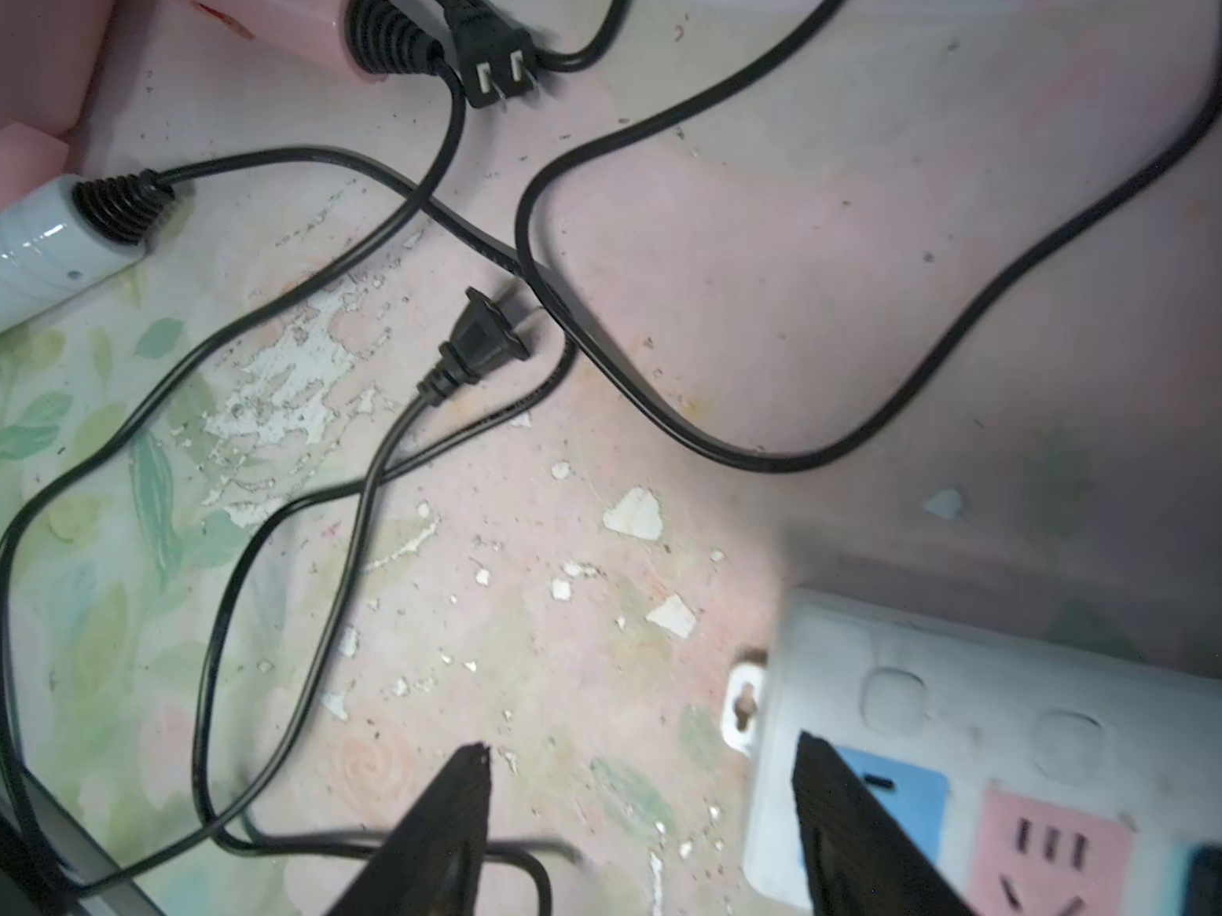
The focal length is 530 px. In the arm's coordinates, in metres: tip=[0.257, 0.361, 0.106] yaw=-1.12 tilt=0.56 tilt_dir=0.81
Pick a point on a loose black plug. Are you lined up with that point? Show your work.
Loose black plug: at (483, 340)
Where the gripper would land: (685, 632)
Gap right in the image ≈ -0.070 m
Gap up in the image ≈ 0.094 m
Image right, in the arm's axes = (cos(yaw), sin(yaw)) = (cos(-1.12), sin(-1.12)) = (0.436, -0.900)
Image up, in the arm's axes = (-sin(yaw), cos(yaw)) = (0.900, 0.436)
Move = gap right × image right + gap up × image up = -0.070 × (0.436, -0.900) + 0.094 × (0.900, 0.436) = (0.054, 0.104) m
New position = tip + move = (0.257, 0.361) + (0.054, 0.104) = (0.311, 0.465) m
Distance to move = √(0.054² + 0.104²) = 0.117 m
Lined up (within 0.02 m)? 0.117 ≥ 0.02, so no
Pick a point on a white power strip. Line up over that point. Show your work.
White power strip: at (1010, 731)
Where the gripper would land: (685, 632)
Gap right in the image ≈ 0.086 m
Gap up in the image ≈ -0.012 m
Image right, in the arm's axes = (cos(yaw), sin(yaw)) = (cos(-1.12), sin(-1.12)) = (0.436, -0.900)
Image up, in the arm's axes = (-sin(yaw), cos(yaw)) = (0.900, 0.436)
Move = gap right × image right + gap up × image up = 0.086 × (0.436, -0.900) + (-0.012) × (0.900, 0.436) = (0.027, -0.083) m
New position = tip + move = (0.257, 0.361) + (0.027, -0.083) = (0.284, 0.278) m
Distance to move = √(0.027² + (-0.083)²) = 0.087 m
Lined up to begin with (within 0.02 m)? 0.087 ≥ 0.02, so no
